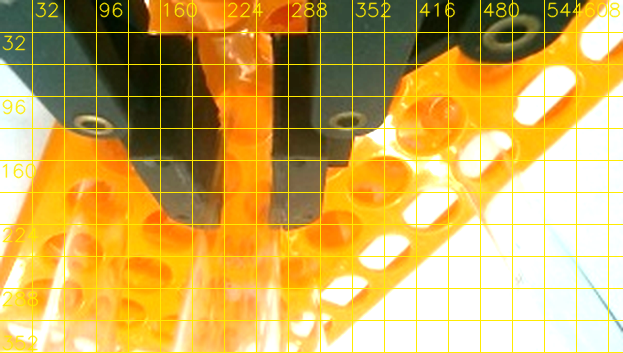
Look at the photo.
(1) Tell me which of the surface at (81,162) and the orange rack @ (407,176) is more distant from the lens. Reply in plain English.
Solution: Of the surface at (81,162) and the orange rack @ (407,176), the more distant from the viewpoint is the orange rack @ (407,176).
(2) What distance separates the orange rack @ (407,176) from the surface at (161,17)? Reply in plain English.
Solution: As the crow flies, the orange rack @ (407,176) to the surface at (161,17) is 8.1 centimetres.
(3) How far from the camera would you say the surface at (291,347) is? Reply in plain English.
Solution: The surface at (291,347) sits 13.4 centimetres from the camera.
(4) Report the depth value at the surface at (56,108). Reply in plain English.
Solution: By my estimate, the surface at (56,108) is 6.9 centimetres from the camera.
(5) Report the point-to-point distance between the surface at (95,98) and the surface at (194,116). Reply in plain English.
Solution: The estimated distance from the surface at (194,116) to the surface at (95,98) is 1.9 centimetres.
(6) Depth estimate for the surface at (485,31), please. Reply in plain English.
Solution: Looking through the camera, the surface at (485,31) is about 6.2 centimetres away.
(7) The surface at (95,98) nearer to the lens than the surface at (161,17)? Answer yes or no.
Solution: yes
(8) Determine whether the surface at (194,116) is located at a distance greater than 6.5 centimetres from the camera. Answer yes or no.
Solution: yes
